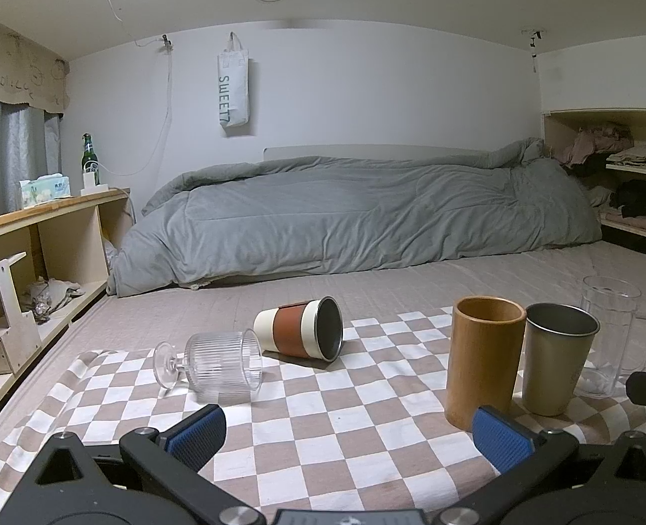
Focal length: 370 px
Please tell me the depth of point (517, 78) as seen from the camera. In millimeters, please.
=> 1552 millimeters.
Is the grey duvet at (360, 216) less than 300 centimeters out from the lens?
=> Yep.
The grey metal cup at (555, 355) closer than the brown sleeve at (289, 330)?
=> Yep.
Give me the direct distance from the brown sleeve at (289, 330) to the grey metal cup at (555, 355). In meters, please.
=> 0.313 meters.
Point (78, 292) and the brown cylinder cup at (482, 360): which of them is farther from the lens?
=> Point (78, 292).
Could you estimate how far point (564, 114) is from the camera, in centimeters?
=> 150.2 centimeters.
